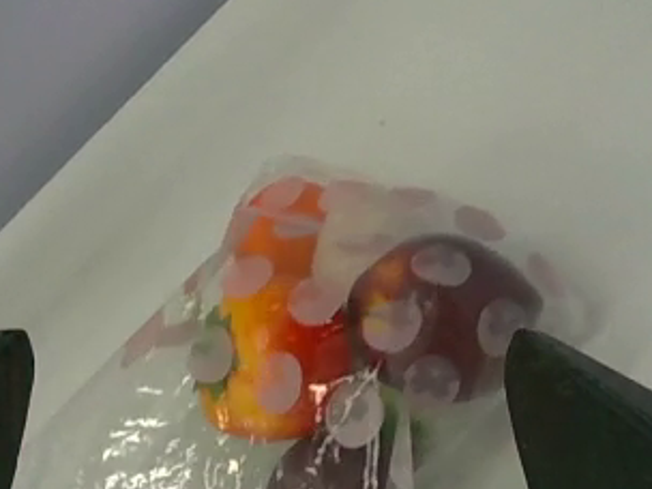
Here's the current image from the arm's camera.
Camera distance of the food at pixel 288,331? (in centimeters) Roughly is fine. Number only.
41
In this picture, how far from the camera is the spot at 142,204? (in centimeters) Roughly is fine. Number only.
66
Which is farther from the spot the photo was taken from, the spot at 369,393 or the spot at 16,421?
spot at 369,393
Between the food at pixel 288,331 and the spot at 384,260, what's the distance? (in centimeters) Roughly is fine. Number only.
6
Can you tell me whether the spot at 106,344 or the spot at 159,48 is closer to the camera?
spot at 106,344
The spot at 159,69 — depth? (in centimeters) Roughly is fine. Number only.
82
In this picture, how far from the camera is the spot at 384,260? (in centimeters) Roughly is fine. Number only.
42
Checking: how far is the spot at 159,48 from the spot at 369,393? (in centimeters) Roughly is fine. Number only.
53
